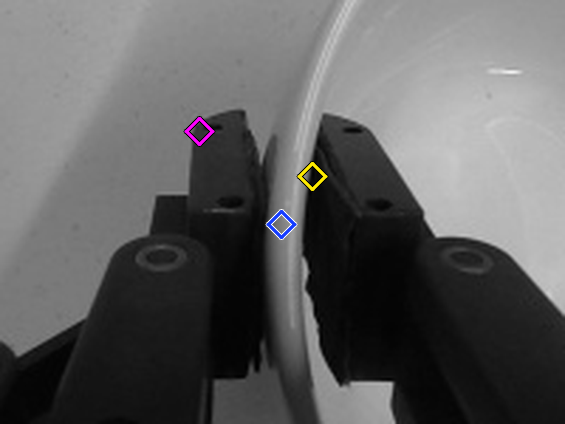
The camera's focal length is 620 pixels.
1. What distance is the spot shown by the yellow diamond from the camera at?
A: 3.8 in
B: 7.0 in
A: 3.8 in
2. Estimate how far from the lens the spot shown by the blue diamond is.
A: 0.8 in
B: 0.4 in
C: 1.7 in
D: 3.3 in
D: 3.3 in
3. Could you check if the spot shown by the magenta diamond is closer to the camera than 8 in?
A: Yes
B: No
A: Yes
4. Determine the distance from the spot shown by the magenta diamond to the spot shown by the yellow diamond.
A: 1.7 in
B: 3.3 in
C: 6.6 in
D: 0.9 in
D: 0.9 in
